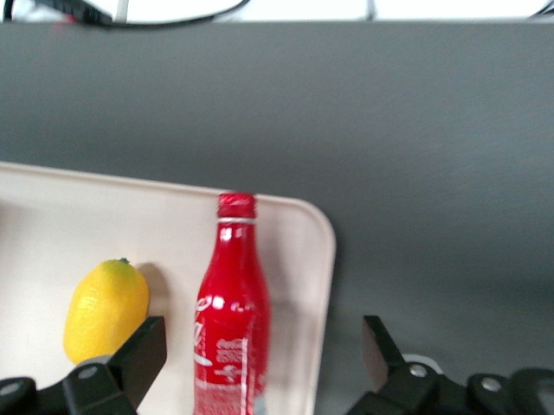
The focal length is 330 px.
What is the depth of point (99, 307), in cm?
21.7
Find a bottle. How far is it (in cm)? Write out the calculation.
Location: (232, 303)
Edge pixels: (196, 302), (269, 306)
Size in pixels = √((269 - 196)² + (306 - 302)²) = 73 px
Actual size ≈ 4.8 cm
Distance = focal length · actual size / size in pixels = 330 · 4.8 / 73 = 21.7 cm
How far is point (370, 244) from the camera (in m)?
0.261
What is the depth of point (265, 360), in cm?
22.5
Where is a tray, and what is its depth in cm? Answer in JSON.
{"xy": [294, 252], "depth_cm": 26.6}
